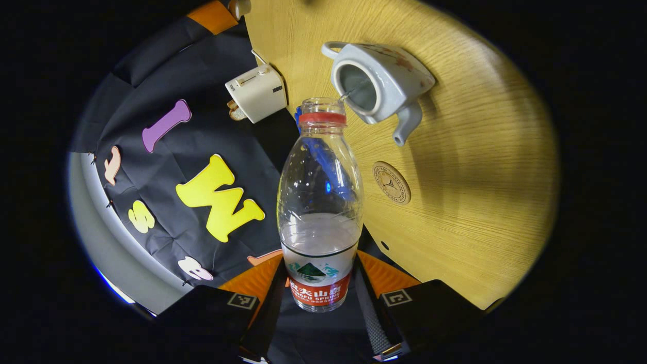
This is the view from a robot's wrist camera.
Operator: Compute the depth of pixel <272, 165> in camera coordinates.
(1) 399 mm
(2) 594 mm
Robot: 2
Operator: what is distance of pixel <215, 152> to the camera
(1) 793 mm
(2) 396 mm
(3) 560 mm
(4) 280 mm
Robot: 3
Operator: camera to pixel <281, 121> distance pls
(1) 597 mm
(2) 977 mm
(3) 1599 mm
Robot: 1
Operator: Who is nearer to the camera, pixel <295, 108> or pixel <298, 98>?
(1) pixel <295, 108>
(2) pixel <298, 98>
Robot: 2
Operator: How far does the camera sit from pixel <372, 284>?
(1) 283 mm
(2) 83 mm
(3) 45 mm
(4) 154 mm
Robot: 2
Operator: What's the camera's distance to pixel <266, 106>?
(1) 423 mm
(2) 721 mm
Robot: 1
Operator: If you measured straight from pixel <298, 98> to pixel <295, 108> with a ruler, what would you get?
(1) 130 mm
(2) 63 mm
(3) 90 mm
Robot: 3
